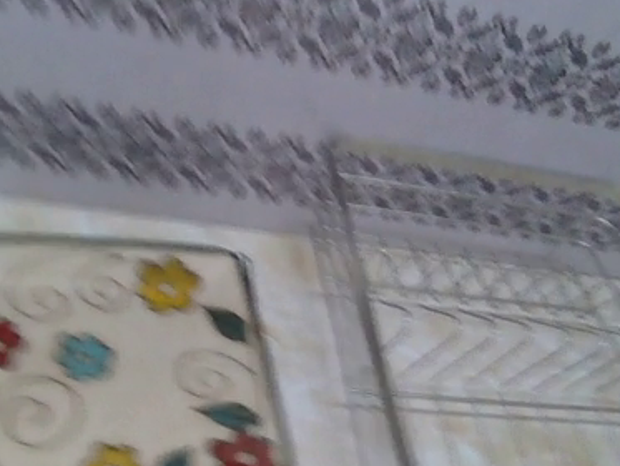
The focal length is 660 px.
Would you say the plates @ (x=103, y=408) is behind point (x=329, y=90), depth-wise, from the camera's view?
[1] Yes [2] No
2

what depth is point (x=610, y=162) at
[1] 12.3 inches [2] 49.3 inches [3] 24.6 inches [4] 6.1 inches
3

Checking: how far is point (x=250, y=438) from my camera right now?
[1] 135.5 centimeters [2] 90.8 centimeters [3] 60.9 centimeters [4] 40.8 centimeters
4

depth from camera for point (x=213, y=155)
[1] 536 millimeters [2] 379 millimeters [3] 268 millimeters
1

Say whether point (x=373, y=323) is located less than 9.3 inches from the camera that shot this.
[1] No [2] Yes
1

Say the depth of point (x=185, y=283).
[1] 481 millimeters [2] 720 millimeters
1

